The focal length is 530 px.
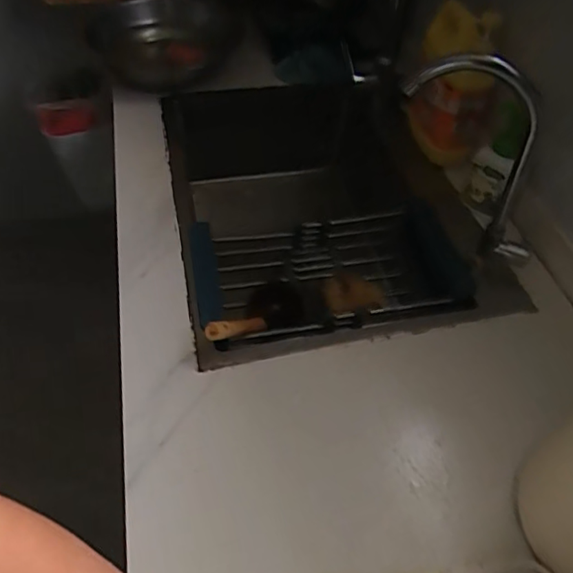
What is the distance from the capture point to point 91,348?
183.9cm

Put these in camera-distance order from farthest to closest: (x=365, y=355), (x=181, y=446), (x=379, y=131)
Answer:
(x=379, y=131) > (x=365, y=355) > (x=181, y=446)

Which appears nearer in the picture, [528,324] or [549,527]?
[549,527]

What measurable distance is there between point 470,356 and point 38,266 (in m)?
1.582

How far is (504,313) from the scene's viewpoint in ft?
2.299

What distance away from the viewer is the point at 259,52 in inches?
41.07

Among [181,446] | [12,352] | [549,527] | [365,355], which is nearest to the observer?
[549,527]

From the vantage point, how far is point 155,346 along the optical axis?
64.5 cm

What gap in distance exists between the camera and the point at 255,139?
1.085 meters

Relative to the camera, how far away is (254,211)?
1.116m

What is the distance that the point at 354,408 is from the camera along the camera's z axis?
0.605 meters

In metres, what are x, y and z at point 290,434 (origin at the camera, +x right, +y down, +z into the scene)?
(0.005, 0.160, 0.587)

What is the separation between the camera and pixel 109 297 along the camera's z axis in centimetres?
186.3

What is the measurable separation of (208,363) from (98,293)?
134.6 centimetres

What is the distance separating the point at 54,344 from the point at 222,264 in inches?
48.61

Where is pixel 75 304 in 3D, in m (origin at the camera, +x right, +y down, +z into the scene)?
(-0.724, 0.059, 1.836)

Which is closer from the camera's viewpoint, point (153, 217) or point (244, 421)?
point (244, 421)

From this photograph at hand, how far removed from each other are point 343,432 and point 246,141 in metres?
0.687

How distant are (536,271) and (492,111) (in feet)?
0.831

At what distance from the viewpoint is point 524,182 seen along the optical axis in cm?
75.6

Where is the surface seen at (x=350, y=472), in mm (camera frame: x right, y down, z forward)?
(67, 194, 567)

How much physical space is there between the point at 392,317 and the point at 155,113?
0.536 meters

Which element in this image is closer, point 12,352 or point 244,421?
point 244,421
